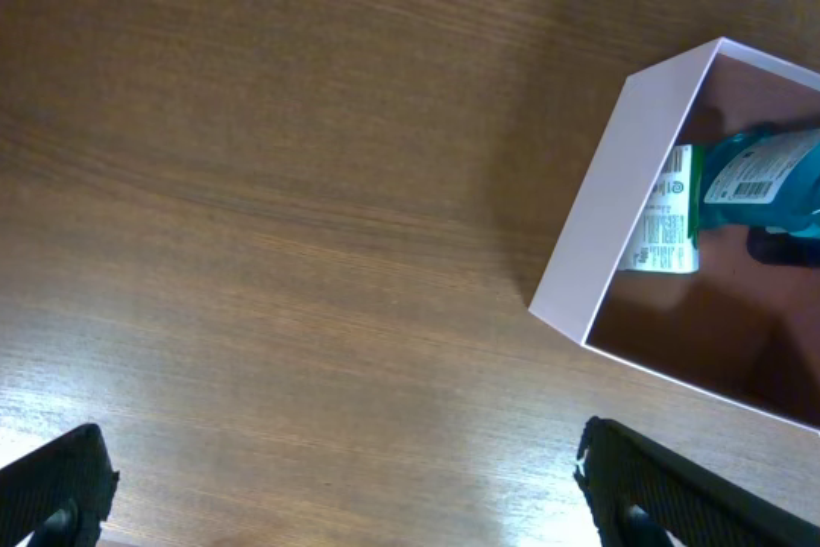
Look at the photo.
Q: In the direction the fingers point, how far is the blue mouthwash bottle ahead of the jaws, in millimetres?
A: 222
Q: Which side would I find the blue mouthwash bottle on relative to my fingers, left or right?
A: right
